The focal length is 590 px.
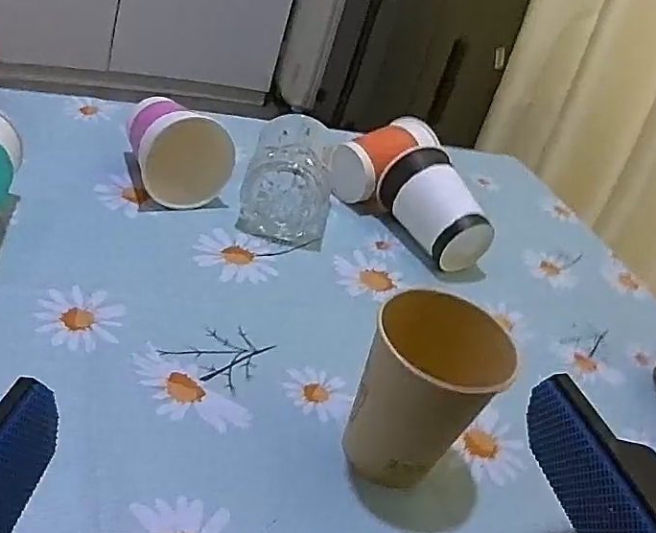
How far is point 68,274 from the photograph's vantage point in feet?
1.146

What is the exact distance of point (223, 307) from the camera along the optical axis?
374mm

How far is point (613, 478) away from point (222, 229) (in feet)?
1.271

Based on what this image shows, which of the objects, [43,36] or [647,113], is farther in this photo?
[43,36]

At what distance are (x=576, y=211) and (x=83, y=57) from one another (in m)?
1.396

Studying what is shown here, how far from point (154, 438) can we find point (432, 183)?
0.309 metres

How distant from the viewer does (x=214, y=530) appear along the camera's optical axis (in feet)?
0.808

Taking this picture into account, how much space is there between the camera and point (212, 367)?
329 millimetres

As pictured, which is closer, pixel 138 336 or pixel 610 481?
pixel 610 481

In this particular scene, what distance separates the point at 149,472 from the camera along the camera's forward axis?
0.854 ft

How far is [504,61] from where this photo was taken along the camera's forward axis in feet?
4.526

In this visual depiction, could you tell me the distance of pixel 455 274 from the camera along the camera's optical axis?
0.490 meters

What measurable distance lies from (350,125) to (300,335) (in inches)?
44.95

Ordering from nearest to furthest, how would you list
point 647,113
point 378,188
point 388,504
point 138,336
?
point 388,504 → point 138,336 → point 378,188 → point 647,113

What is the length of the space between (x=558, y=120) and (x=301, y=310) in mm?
1102

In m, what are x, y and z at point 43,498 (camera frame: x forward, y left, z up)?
(0.228, 0.124, -0.106)

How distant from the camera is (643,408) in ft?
1.334

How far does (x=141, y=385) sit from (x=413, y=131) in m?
0.357

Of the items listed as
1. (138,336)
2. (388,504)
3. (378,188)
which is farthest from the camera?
(378,188)

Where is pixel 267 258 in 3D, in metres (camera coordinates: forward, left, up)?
(0.431, 0.044, 0.006)

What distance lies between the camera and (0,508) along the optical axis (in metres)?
0.083

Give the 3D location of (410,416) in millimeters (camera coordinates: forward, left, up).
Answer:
(260, -38, -68)
